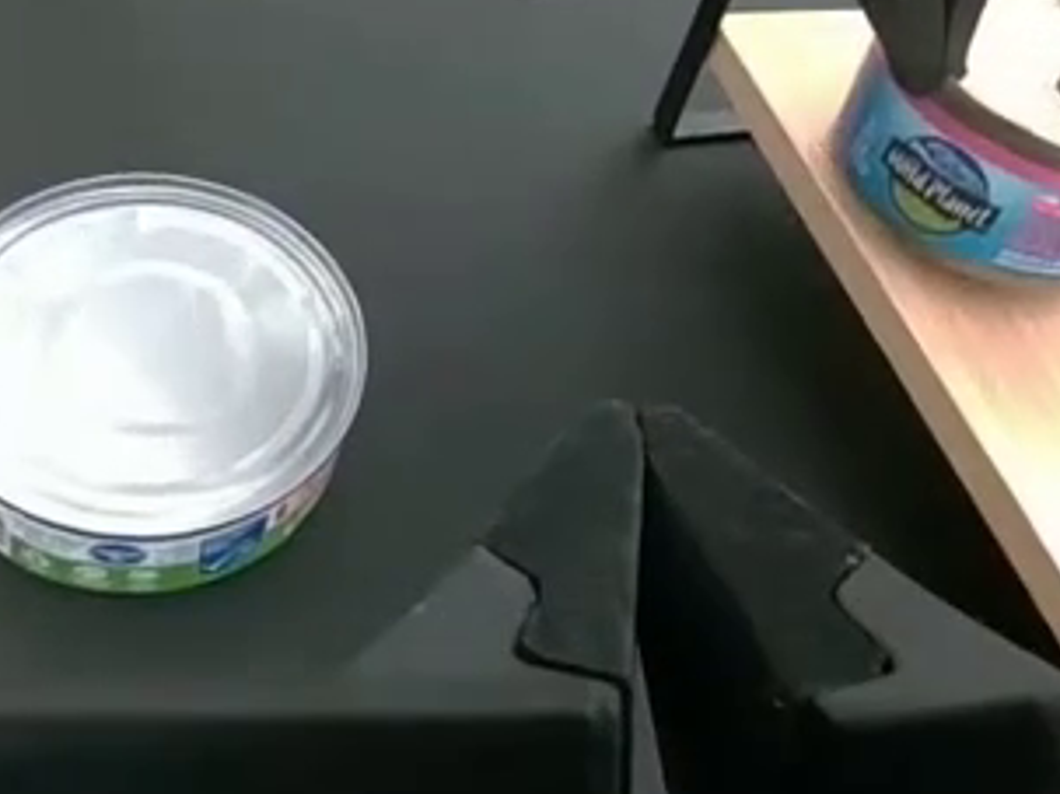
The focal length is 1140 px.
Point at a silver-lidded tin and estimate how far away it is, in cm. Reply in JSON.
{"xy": [145, 320], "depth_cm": 22.8}
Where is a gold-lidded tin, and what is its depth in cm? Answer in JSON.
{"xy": [1023, 169], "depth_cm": 26.2}
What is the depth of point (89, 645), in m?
0.22
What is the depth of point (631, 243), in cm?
32.8
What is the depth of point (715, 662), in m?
0.07
